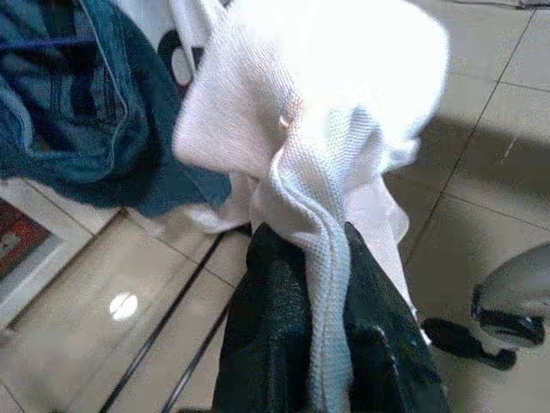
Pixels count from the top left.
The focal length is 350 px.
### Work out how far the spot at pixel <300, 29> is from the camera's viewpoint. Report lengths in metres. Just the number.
0.084

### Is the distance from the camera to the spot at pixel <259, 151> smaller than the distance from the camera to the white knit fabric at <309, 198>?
No.

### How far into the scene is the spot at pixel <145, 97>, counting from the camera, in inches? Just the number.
18.1

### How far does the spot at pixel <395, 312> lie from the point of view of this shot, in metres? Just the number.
0.063

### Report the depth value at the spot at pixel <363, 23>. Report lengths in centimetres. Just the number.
9.2

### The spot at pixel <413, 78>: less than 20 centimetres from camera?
Yes.

